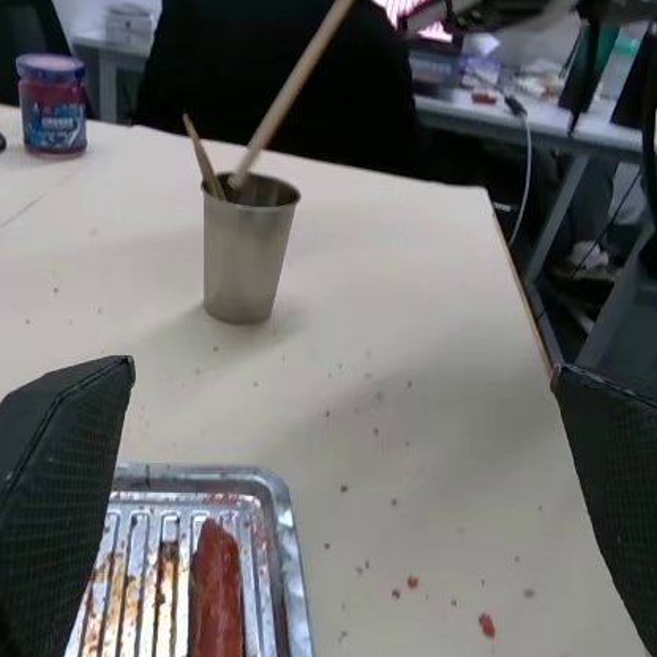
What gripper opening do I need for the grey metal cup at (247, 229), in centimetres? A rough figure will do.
Approximately 5 centimetres.
